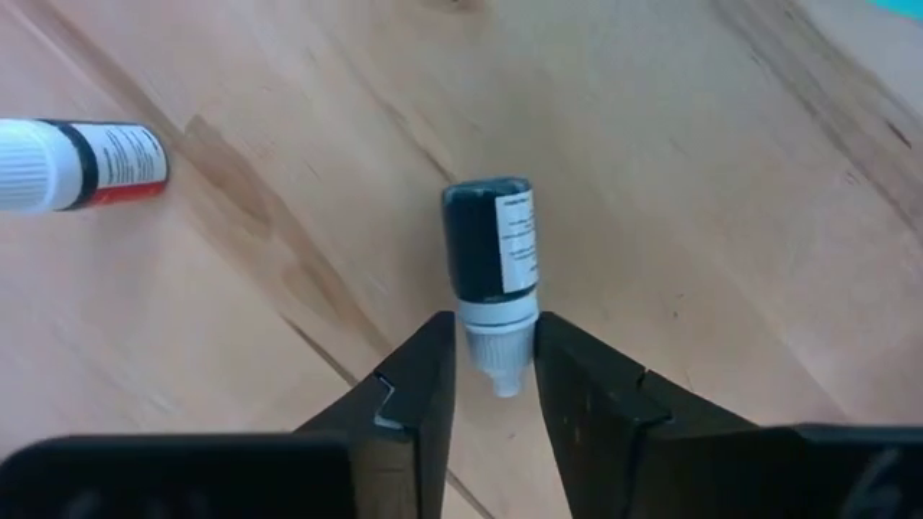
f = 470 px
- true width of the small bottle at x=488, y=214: 0.017 m.
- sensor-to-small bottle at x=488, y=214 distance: 0.092 m.
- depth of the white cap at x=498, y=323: 0.100 m.
